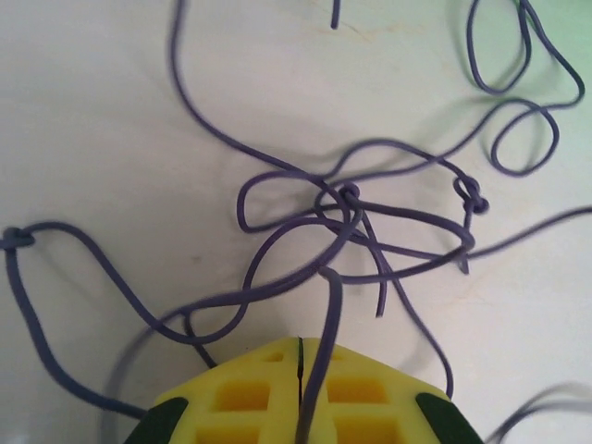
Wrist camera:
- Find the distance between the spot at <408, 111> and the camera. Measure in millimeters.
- 114 millimeters
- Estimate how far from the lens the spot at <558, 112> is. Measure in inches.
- 5.4 inches
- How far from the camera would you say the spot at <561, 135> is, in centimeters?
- 13.8 centimeters
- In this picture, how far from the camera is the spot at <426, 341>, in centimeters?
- 11.4 centimeters
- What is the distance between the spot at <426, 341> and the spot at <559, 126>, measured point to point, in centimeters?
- 9.8 centimeters
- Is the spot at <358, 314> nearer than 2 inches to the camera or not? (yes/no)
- no
